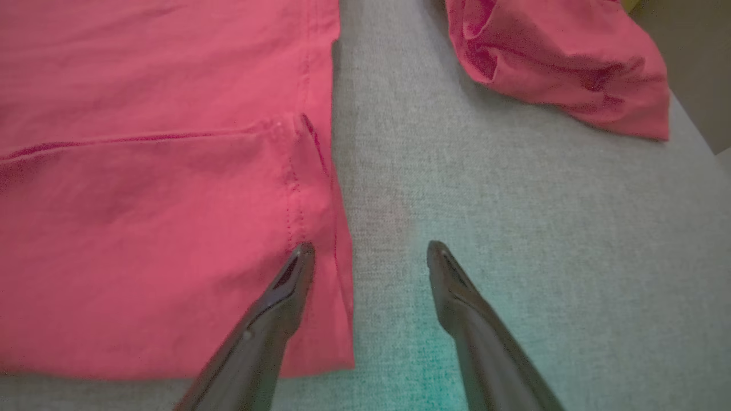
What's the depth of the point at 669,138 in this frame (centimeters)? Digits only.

17.2

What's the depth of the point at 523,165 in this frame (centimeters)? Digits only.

14.3

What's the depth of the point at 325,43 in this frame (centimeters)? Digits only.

13.6

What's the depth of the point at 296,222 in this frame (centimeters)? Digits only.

10.3

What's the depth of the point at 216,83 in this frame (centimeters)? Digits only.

13.0

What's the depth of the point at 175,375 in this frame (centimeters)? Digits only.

8.8

